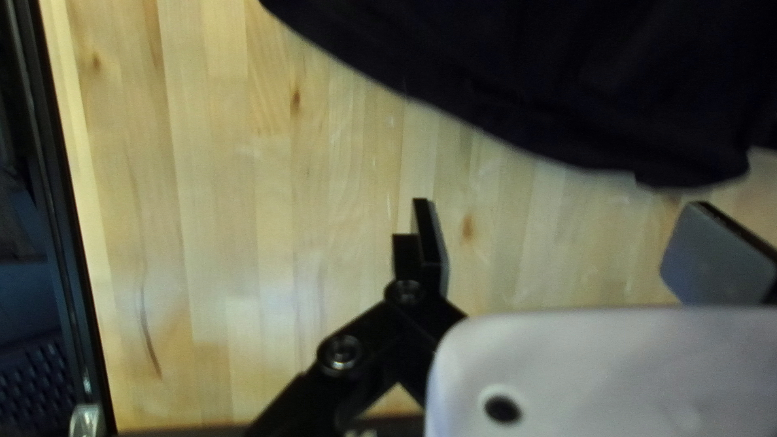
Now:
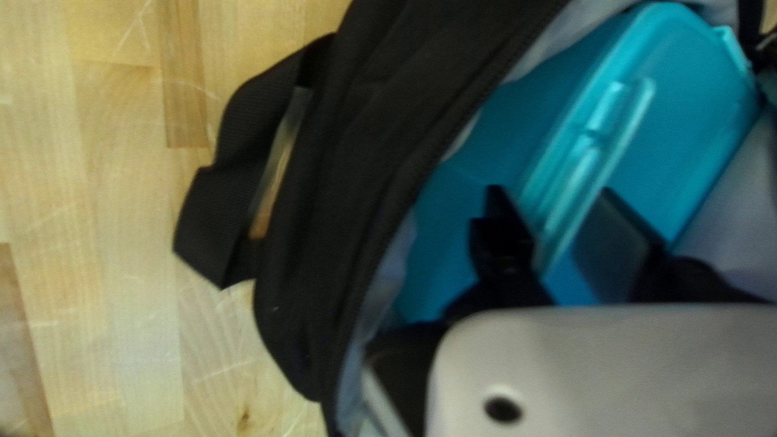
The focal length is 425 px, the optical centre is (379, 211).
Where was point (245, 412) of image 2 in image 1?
[296, 89]
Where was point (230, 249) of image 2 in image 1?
out of view
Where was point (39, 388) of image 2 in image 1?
out of view
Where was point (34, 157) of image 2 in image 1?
out of view
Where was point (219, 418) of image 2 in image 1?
[275, 88]
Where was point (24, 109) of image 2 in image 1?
out of view
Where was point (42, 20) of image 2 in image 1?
out of view
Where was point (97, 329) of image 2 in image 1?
out of view
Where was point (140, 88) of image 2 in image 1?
out of view
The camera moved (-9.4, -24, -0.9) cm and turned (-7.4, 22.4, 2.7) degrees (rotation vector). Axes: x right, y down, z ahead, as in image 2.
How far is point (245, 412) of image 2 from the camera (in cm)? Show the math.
Same point in image 1: (296, 89)
Lens distortion: small
Without the rotation = (296, 89) rotated by (7.4, -22.4, -2.7) degrees = (78, 6)
Parallax in y = 6 - 412 = -406 px
Pixels from centre = 6 - 211 = -205 px
Depth = (focal length · move down - pixels from centre · move ahead) / parallax = (425 · (-24) - (-205) · (-0.9)) / (-406) = (-10200 - 184.5) / (-406) = -10384.5 / (-406) = 25.6 cm
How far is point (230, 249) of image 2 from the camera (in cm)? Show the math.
Same point in image 1: out of view, so can't triangulate
Depth by eye ≈ 19.6 cm
